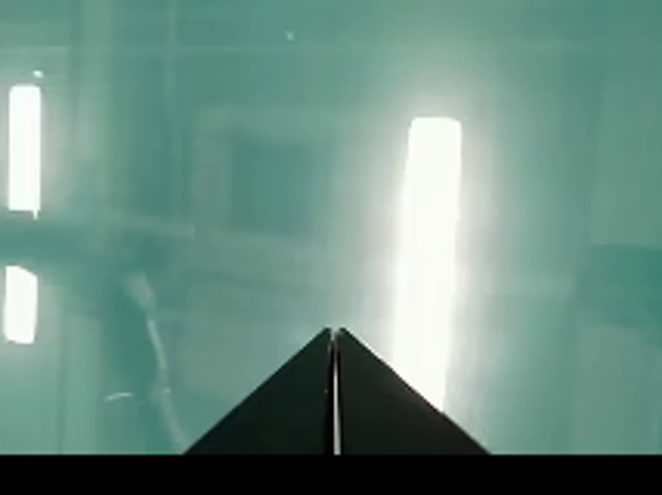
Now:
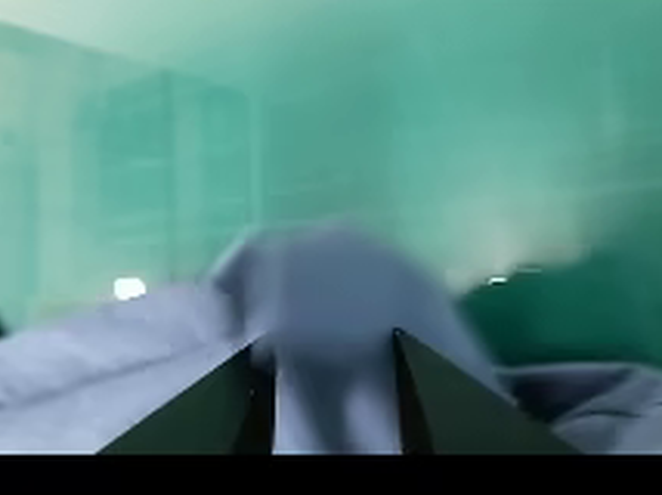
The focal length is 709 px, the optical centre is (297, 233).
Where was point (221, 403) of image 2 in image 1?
on the gripper
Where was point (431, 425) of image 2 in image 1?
on the gripper
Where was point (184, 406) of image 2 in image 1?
on the gripper
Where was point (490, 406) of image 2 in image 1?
on the gripper
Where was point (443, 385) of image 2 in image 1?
on the gripper
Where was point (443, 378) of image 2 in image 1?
on the gripper
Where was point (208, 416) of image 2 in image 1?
on the gripper
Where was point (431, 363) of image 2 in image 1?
on the gripper
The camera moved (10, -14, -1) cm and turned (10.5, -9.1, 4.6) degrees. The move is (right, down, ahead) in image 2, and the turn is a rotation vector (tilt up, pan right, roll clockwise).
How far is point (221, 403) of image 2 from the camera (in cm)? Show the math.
Match in image 1: it moves with the camera, so can't triangulate
Estimated depth ≈ 15.1 cm
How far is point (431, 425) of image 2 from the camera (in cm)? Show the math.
Match in image 1: it moves with the camera, so can't triangulate
Estimated depth ≈ 14.4 cm
